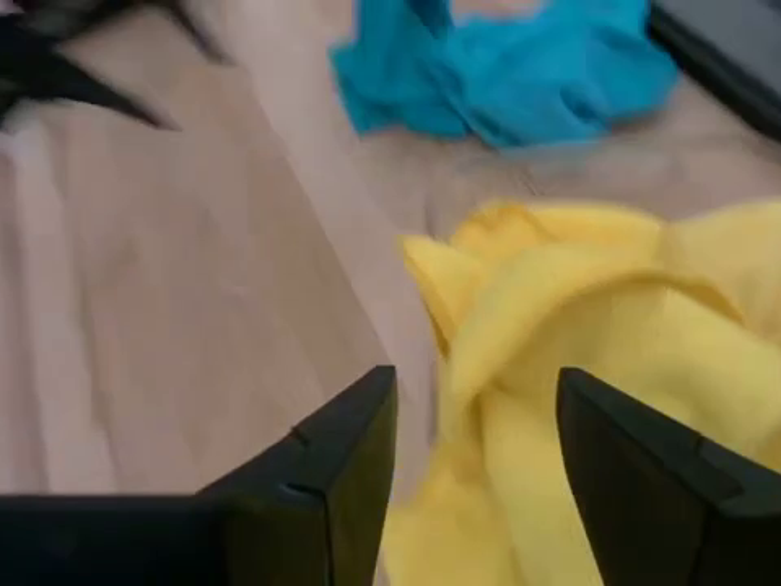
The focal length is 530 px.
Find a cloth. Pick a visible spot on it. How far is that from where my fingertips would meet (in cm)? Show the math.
Where the fingertips would meet: at (485, 386), depth: about 10.9 cm
Cloth: at (524, 80), depth: about 36.2 cm
Ahead = object depth - fingertip depth = 36.2 - 10.9 = 25.3 cm
Right of the fingertips: about 5.2 cm
Down from the fingertips: about -16.7 cm
Straight-line distance = sqrt(ahead^2 + right^2 + down^2) = sqrt(25.3^2 + 5.2^2 + (-16.7)^2) = 30.8 cm
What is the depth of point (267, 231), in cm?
39.9
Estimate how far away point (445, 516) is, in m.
0.249
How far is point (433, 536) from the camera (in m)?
0.246
